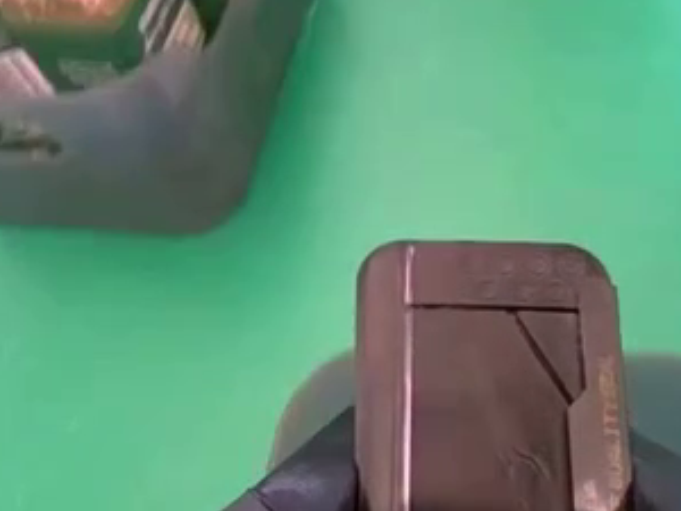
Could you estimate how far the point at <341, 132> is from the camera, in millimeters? 293mm
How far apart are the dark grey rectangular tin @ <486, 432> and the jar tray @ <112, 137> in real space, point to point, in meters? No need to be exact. 0.18m
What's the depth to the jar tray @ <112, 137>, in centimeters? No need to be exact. 23cm
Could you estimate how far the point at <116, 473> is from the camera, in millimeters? 236mm
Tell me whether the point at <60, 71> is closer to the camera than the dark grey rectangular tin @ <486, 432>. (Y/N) N
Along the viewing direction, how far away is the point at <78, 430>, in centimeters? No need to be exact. 25cm
